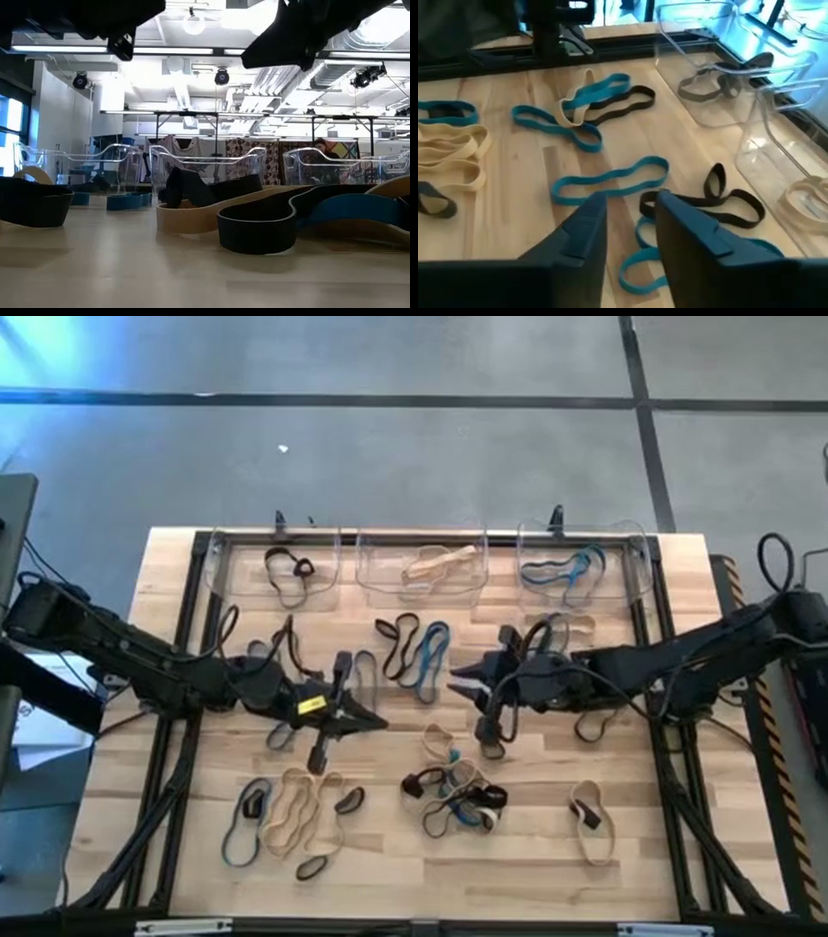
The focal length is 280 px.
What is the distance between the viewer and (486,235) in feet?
0.960

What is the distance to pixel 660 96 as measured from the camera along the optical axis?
50.1 cm

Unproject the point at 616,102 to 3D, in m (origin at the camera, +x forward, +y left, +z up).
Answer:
(0.477, 0.012, 0.089)

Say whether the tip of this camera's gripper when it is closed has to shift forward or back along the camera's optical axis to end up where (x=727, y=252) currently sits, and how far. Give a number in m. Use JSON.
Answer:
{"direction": "back", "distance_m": 0.048}

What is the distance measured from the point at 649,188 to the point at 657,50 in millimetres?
318

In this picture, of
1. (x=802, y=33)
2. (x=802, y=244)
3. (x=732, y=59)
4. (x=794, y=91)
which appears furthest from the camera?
(x=802, y=33)

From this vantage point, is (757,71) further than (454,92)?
No

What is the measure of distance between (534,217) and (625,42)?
0.452 m

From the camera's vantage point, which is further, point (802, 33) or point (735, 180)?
point (802, 33)

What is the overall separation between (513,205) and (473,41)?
20.8 cm

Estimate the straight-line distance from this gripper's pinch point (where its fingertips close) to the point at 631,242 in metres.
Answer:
0.208

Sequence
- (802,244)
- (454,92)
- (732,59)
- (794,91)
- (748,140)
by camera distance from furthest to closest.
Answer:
(732,59) → (454,92) → (748,140) → (794,91) → (802,244)

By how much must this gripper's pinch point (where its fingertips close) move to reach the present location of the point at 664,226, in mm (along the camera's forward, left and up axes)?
(-19, -9, -5)

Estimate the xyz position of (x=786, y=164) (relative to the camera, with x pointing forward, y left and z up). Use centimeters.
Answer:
(40.2, -23.0, -1.5)

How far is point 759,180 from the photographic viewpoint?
1.241ft

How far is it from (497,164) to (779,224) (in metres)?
0.360

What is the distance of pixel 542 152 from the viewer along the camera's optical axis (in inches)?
15.12

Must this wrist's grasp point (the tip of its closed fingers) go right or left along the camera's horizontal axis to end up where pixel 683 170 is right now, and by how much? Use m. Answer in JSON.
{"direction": "right", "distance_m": 0.077}

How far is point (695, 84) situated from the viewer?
18.60 inches

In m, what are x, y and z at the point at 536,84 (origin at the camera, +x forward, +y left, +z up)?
(0.504, 0.161, 0.129)

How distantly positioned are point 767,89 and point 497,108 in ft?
1.296

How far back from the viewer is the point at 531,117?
43.3 centimetres

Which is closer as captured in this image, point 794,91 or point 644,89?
point 794,91

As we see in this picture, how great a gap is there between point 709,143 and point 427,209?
0.378 metres

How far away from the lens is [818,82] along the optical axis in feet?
1.229

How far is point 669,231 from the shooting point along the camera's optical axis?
0.085 metres

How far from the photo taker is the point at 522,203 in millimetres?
325
